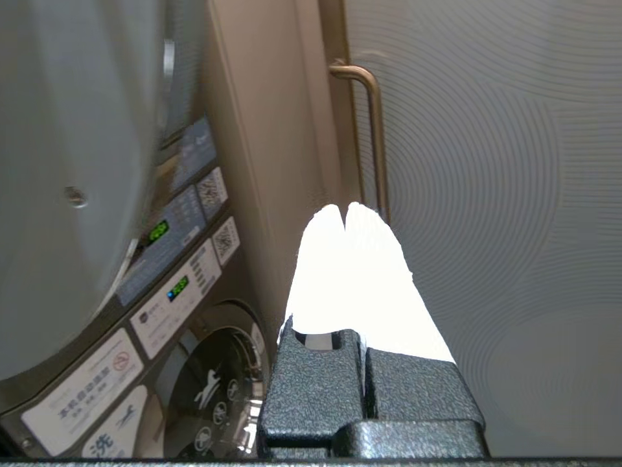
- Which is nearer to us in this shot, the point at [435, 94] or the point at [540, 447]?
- The point at [435, 94].
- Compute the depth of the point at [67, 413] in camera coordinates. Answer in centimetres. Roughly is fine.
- 66 centimetres.
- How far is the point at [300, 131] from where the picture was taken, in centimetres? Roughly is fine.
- 145 centimetres.
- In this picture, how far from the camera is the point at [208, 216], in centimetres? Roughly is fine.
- 100 centimetres.
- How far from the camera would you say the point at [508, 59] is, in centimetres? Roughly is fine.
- 73 centimetres.
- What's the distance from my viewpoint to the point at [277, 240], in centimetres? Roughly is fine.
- 135 centimetres.
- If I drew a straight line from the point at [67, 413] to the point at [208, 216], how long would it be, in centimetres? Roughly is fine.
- 49 centimetres.
